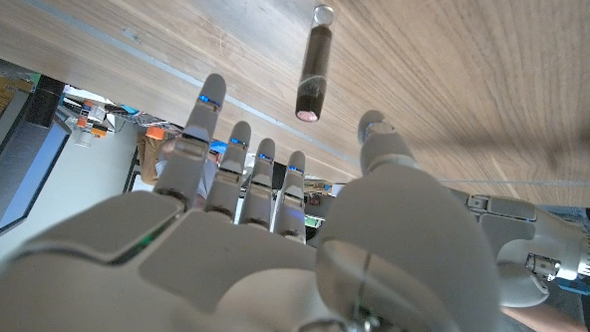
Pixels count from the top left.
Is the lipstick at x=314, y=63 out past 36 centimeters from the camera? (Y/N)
N

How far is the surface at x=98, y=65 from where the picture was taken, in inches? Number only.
12.8

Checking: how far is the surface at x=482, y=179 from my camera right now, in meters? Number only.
0.447

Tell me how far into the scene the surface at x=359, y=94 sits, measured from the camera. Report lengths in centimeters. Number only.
25.6

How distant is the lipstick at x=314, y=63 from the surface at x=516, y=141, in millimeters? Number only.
299

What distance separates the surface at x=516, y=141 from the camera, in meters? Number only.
0.280

